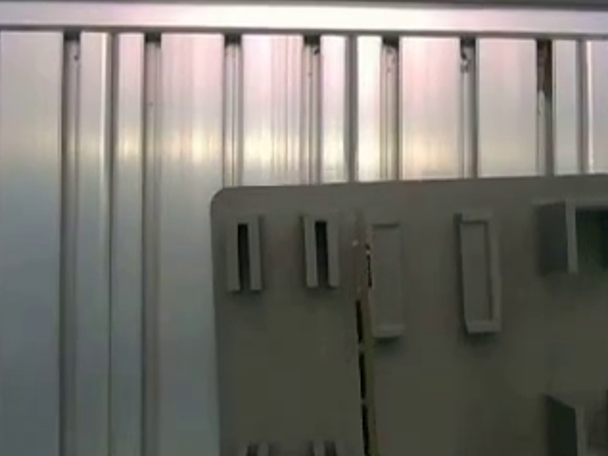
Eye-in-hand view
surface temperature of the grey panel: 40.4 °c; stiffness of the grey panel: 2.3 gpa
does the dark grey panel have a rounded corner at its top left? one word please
yes
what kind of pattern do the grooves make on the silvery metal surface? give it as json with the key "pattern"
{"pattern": "parallel lines"}
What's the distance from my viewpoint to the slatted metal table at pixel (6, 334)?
approximately 37.4 cm
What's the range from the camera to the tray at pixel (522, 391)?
approximately 37.1 cm
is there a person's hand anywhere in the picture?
no, there isn't
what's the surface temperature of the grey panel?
the grey panel's surface temperature is 40.4 °c.
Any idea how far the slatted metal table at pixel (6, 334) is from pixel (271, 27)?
approximately 20.0 cm
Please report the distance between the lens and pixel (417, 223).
approximately 37.1 cm
